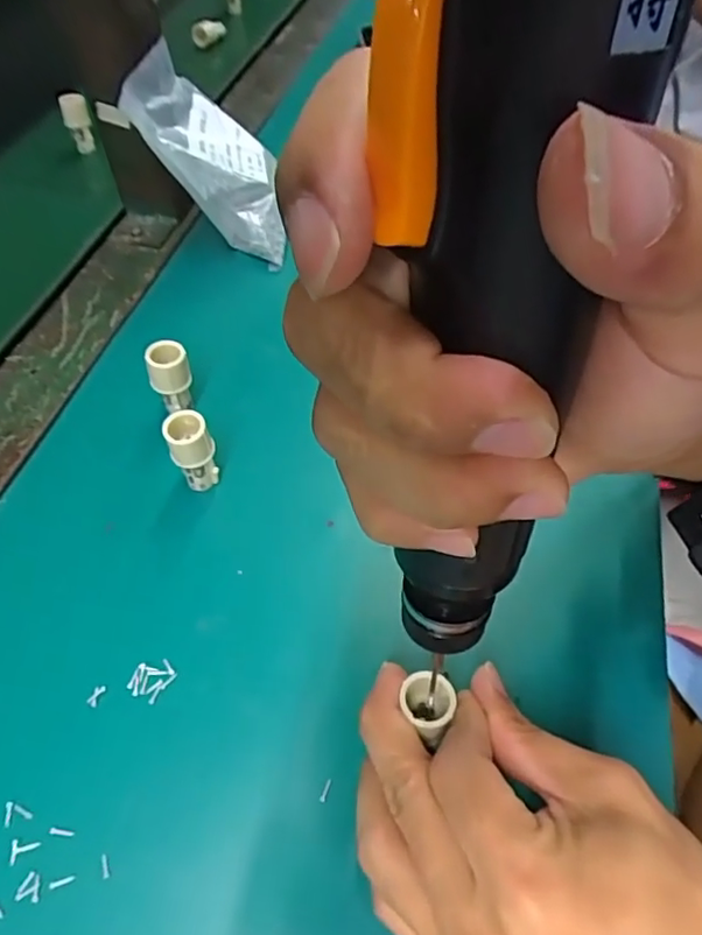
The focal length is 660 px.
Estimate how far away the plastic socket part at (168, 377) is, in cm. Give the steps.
Opposite edges: (162, 339), (178, 410)
Physical size ≈ 3.7 cm
Size in pixels = sqrt((178 - 162)^2 + (410 - 339)^2) = 73 px
Distance from the camera = focal length * physical size / size in pixels = 660 * 3.7 / 73 = 33.5 cm
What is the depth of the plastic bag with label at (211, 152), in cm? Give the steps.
Opposite edges: (129, 74), (283, 262)
Physical size ≈ 15.7 cm
Size in pixels = sqrt((283 - 129)^2 + (262 - 74)^2) = 243 px
Distance from the camera = focal length * physical size / size in pixels = 660 * 15.7 / 243 = 42.6 cm
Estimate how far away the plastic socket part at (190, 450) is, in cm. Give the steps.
Opposite edges: (177, 411), (206, 491)
Physical size ≈ 4.0 cm
Size in pixels = sqrt((206 - 177)^2 + (491 - 411)^2) = 85 px
Distance from the camera = focal length * physical size / size in pixels = 660 * 4.0 / 85 = 31.1 cm
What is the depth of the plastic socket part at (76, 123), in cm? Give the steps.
Opposite edges: (70, 92), (86, 155)
Physical size ≈ 5.3 cm
Size in pixels = sqrt((86 - 70)^2 + (155 - 92)^2) = 65 px
Distance from the camera = focal length * physical size / size in pixels = 660 * 5.3 / 65 = 53.8 cm
